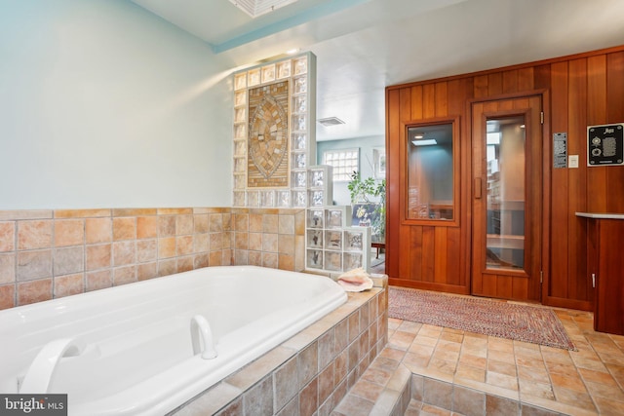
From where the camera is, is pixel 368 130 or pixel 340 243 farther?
pixel 368 130

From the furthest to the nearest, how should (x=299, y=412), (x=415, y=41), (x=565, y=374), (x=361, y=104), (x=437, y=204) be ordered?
(x=361, y=104) > (x=437, y=204) > (x=415, y=41) > (x=565, y=374) > (x=299, y=412)

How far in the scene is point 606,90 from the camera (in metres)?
2.64

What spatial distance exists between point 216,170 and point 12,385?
5.87 ft

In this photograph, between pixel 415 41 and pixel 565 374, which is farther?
pixel 415 41

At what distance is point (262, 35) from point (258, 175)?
41.9 inches

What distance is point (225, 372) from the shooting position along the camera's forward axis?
917 millimetres

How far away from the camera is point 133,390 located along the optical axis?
0.77 meters

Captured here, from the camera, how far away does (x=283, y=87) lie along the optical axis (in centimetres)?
252

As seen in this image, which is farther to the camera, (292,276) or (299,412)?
(292,276)

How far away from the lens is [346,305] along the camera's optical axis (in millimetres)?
1588

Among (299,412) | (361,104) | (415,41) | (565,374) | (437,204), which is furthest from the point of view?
(361,104)

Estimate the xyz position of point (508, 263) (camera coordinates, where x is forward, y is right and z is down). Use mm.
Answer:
(3021, 1932, 546)

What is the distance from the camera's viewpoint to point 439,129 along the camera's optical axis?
131 inches

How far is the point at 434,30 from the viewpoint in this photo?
242 cm

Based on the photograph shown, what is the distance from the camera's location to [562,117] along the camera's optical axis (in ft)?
9.12

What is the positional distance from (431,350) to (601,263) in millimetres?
1441

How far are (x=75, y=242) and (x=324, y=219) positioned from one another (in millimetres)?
1555

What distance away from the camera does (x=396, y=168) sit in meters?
3.52

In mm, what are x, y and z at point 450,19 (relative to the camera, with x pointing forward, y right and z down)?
(2277, 1030, -1394)

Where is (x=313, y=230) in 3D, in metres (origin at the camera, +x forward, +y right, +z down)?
(2.42, 0.01, 0.18)

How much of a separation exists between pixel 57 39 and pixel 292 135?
149cm

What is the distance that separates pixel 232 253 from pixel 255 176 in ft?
2.32
